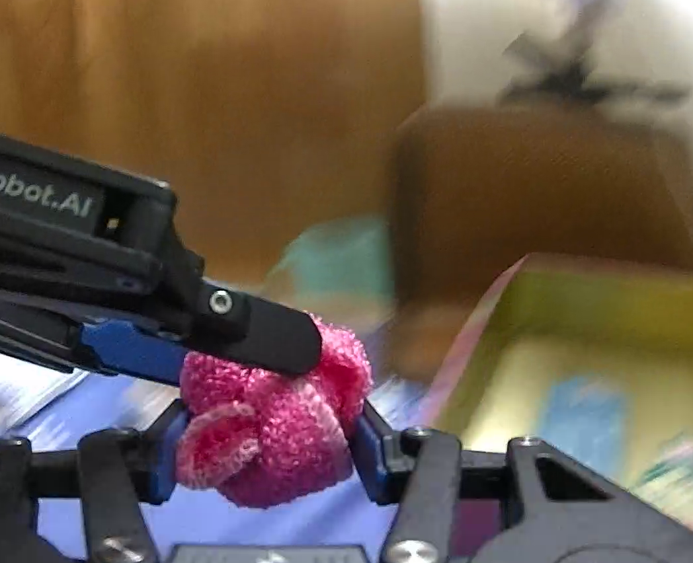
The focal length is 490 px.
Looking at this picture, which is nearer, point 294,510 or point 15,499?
point 15,499

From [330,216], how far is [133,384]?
26.8cm

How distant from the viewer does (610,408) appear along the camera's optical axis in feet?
0.76

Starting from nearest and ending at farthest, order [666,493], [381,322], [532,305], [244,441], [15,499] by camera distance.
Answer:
[15,499] → [244,441] → [666,493] → [381,322] → [532,305]

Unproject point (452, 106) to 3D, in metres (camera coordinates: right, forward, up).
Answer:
(0.110, 0.463, 0.173)

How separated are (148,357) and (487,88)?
431mm

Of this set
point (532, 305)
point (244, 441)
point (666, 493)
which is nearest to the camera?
point (244, 441)

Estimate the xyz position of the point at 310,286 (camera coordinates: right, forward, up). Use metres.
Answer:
(-0.031, 0.429, -0.004)

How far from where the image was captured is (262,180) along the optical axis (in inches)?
20.07

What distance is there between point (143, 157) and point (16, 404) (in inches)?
13.52

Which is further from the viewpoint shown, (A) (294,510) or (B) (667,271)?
(B) (667,271)

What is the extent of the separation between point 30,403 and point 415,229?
368 mm

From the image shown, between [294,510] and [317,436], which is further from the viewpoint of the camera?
[294,510]

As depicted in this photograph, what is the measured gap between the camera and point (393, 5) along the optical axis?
439 mm

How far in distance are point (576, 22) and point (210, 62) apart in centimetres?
38.1

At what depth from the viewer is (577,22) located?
396 mm

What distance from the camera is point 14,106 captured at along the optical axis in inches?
20.01

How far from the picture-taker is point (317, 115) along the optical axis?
1.585 ft

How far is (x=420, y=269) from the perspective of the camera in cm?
48.1

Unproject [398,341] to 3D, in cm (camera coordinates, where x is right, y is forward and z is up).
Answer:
(4.5, 42.3, -5.1)

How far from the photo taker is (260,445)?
114 millimetres

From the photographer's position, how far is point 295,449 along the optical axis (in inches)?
4.49

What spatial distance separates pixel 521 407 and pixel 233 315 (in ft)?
0.84
